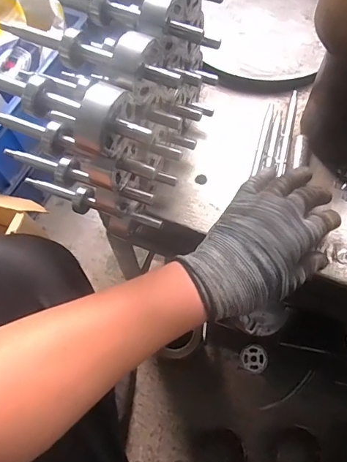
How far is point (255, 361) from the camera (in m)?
0.800
